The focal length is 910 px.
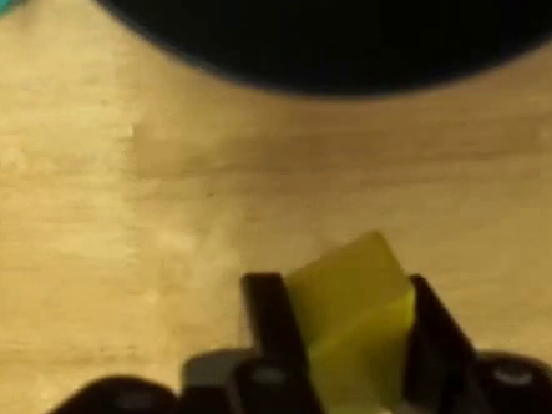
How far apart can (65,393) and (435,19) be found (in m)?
0.179

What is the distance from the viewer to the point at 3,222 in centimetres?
29.3

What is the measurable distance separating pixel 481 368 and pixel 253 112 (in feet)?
0.535

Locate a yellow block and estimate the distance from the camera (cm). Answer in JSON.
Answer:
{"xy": [353, 341], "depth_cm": 15.1}

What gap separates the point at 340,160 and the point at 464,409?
0.538 ft

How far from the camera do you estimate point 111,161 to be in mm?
287

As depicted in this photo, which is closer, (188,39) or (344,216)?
(188,39)

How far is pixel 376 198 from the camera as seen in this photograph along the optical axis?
29.3cm

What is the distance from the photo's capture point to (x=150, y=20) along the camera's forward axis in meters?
0.210

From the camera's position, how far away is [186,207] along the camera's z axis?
292mm

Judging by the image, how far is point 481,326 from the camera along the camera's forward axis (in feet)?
1.009

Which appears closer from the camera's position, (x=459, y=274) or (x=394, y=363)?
(x=394, y=363)

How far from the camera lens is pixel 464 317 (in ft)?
1.005

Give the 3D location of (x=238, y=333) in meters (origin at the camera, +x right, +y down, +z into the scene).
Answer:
(-0.013, 0.043, 0.307)

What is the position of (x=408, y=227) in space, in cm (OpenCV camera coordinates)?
(4.1, 0.7, 29.6)

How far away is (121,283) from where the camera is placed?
30.1 cm

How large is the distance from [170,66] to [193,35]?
0.210 feet

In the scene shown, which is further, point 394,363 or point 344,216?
point 344,216
